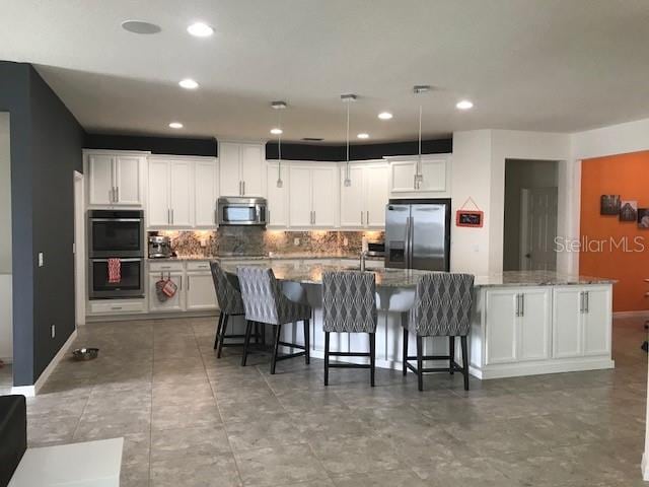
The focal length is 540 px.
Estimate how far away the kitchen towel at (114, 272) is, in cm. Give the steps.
Opposite edges: (114, 258), (114, 284)
Real size ≈ 34.9 cm
Size in pixels = 284 − 258 = 26 px
Depth = focal length × real size / size in pixels = 540 × 34.9 / 26 = 724.8 cm
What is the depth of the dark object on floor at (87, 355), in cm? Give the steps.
Opposite edges: (71, 354), (98, 353)
Real size ≈ 27.2 cm
Size in pixels = √((98 − 71)² + (354 − 353)²) = 27 px
Depth = focal length × real size / size in pixels = 540 × 27.2 / 27 = 544.0 cm
